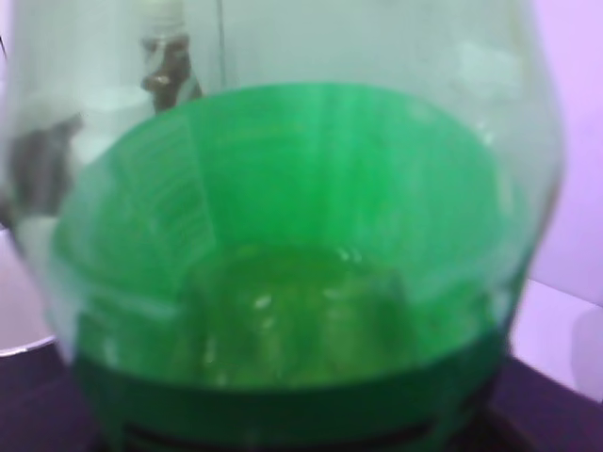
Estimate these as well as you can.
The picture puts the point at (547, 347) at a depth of 287 mm.
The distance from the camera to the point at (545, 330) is 298 mm.
